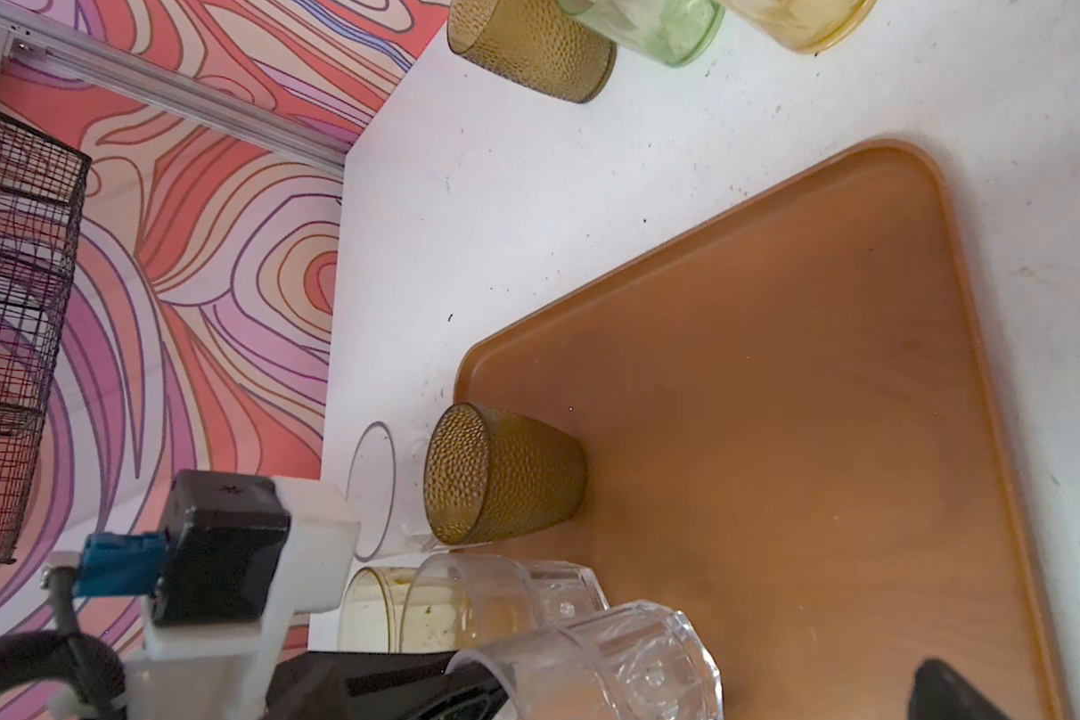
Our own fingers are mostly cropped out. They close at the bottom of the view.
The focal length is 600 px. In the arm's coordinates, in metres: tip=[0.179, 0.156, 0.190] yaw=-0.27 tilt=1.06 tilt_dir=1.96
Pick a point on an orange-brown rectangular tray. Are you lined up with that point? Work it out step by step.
Orange-brown rectangular tray: pixel (764, 372)
Spot straight below the gripper: (981, 610)
Offset right in the image ≈ -0.079 m
Offset up in the image ≈ 0.095 m
Image right, in the arm's axes = (cos(yaw), sin(yaw)) = (cos(-0.27), sin(-0.27)) = (0.964, -0.267)
Image up, in the arm's axes = (-sin(yaw), cos(yaw)) = (0.267, 0.964)
Move = offset right · image right + offset up · image up = -0.079 · (0.964, -0.267) + 0.095 · (0.267, 0.964) = (-0.051, 0.113) m
New position = tip + move = (0.179, 0.156) + (-0.051, 0.113) = (0.128, 0.269) m
Distance to move = √((-0.051)² + 0.113²) = 0.124 m
Lined up (within 0.02 m)? 0.124 ≥ 0.02, so no
